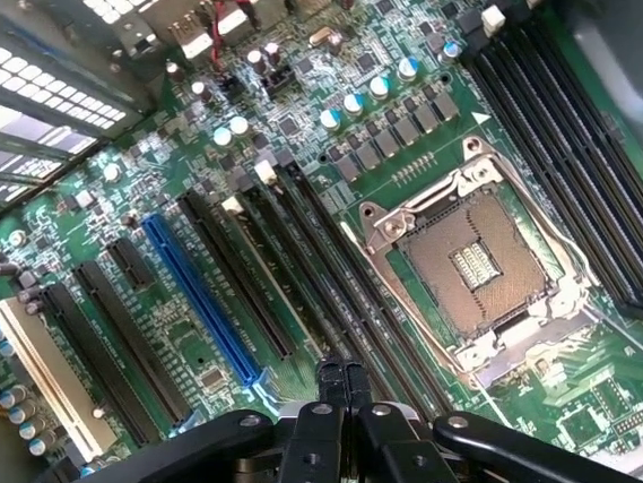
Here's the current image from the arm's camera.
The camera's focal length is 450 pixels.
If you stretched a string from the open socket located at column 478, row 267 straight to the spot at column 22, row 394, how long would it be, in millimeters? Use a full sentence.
The open socket located at column 478, row 267 and the spot at column 22, row 394 are 231 millimeters apart.

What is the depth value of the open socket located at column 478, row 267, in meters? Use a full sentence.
In this image, the depth of the open socket located at column 478, row 267 is roughly 0.21 meters.

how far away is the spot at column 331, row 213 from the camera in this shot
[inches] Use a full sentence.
The z-distance from the camera to the spot at column 331, row 213 is 8 inches.

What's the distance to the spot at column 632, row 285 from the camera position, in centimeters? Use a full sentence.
Measured from the camera, the spot at column 632, row 285 is 20 centimeters away.

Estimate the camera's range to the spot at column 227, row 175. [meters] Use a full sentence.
Relative to the camera, the spot at column 227, row 175 sits at a depth of 0.21 meters.

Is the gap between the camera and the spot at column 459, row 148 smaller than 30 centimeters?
Yes.

